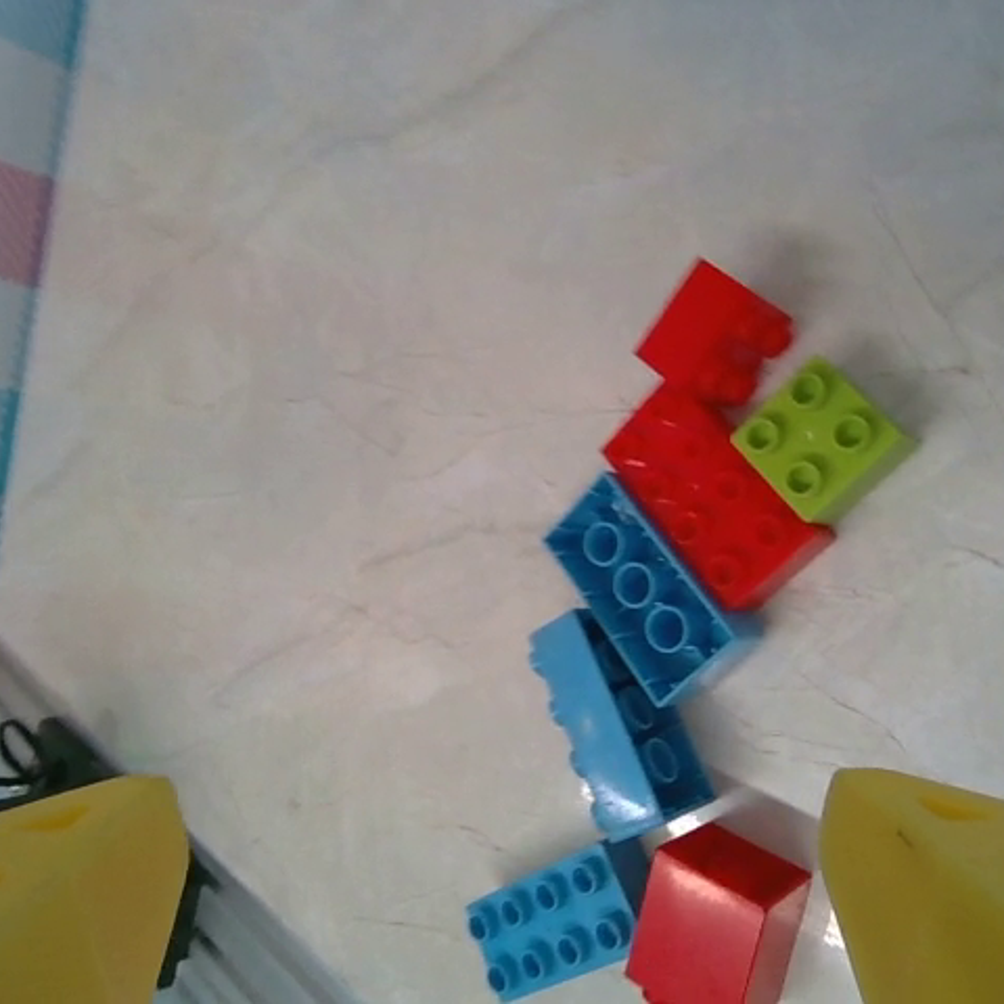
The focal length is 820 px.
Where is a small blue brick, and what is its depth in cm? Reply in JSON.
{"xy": [678, 643], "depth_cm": 23.6}
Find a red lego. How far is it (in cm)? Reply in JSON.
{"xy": [720, 915], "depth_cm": 20.5}
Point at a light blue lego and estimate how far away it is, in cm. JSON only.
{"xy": [559, 925], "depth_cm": 25.0}
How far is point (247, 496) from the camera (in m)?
0.411
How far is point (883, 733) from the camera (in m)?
0.212
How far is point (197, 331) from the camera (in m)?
0.455
